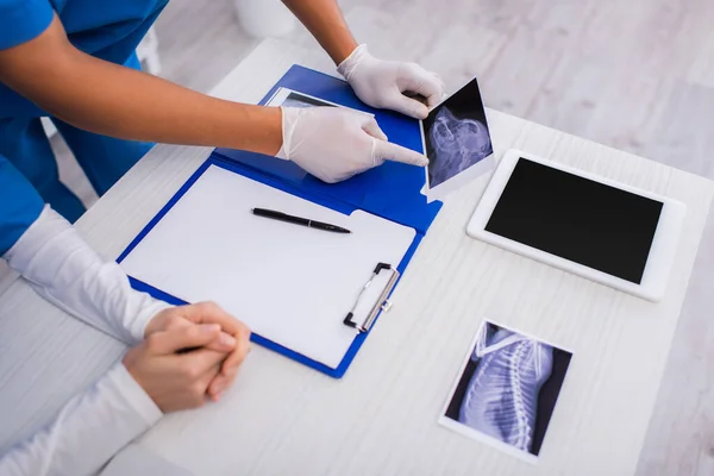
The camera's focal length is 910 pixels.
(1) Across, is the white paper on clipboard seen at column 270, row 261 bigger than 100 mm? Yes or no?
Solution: yes
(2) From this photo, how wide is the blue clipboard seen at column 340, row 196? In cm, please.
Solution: 34.4
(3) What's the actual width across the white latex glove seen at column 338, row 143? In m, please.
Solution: 0.096
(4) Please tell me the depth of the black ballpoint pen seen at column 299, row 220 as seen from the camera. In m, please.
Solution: 1.118
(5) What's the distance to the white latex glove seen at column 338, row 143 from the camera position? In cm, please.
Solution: 115.1
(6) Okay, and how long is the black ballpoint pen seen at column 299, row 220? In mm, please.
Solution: 123
